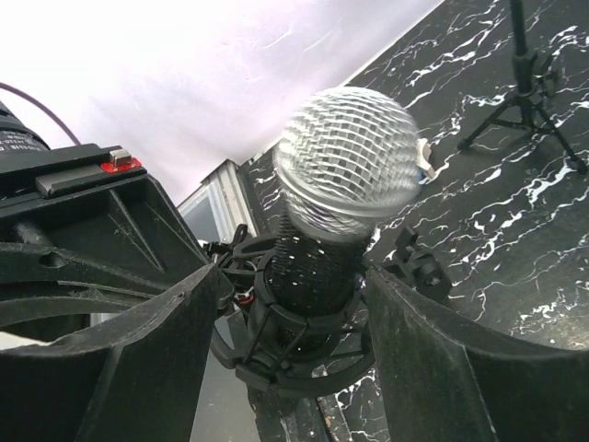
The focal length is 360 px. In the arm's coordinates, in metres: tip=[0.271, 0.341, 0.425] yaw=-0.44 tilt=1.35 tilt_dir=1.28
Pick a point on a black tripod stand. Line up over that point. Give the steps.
Black tripod stand: pixel (535, 75)
Spot straight below the gripper: (471, 355)
Gap right in the picture: about 0.144 m
Gap up in the picture: about 0.270 m
Picture right, in the arm's axes = (cos(yaw), sin(yaw)) = (cos(-0.44), sin(-0.44)) = (0.905, -0.426)
Picture up, in the arm's axes = (-sin(yaw), cos(yaw)) = (0.426, 0.905)
Move = gap right * picture right + gap up * picture up = 0.144 * (0.905, -0.426) + 0.270 * (0.426, 0.905) = (0.245, 0.183) m
Target = tip + move = (0.271, 0.341) + (0.245, 0.183) = (0.516, 0.524) m
Distance to move = sqrt(0.245^2 + 0.183^2) = 0.306 m
Lined up already (within 0.02 m)? 0.306 >= 0.02, so no
